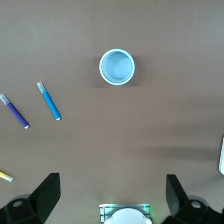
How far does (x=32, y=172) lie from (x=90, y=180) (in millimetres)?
214

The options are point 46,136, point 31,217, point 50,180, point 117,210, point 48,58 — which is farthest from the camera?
point 117,210

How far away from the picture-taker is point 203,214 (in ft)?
0.303

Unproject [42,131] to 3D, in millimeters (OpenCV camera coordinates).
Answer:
(-237, 66, 638)

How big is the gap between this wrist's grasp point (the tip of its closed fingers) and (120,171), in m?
0.519

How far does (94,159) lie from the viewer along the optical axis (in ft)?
2.140

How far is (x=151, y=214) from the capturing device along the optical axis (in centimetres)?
70.3

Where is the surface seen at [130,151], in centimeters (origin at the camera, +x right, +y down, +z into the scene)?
(6.4, 13.7, 63.1)

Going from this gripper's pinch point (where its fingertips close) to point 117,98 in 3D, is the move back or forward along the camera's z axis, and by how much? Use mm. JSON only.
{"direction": "forward", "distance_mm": 419}

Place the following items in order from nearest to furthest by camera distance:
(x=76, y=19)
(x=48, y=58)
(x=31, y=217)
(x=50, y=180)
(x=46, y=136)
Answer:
(x=31, y=217), (x=50, y=180), (x=76, y=19), (x=48, y=58), (x=46, y=136)

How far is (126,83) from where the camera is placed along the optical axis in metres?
0.565

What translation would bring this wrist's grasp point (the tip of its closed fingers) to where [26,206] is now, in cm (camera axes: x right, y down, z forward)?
(-5.3, -0.5, -5.4)

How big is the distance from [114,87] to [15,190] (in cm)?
55.2

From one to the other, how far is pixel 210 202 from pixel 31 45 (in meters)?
0.841

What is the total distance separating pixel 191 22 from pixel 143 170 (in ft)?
1.658

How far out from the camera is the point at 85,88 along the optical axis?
1.913 feet

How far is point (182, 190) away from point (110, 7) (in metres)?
0.527

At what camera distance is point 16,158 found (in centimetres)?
67.6

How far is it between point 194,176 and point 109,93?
17.20 inches

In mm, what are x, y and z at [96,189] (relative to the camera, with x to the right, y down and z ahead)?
(-57, 293, 688)

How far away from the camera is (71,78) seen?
577 mm

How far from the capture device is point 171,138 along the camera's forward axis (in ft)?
1.985

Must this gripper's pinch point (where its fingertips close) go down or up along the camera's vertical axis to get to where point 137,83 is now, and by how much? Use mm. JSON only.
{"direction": "up", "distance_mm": 149}

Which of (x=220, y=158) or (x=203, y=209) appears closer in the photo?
(x=203, y=209)

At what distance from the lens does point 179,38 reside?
51.5 centimetres

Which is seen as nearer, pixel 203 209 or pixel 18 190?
pixel 203 209

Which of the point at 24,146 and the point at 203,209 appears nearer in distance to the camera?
the point at 203,209
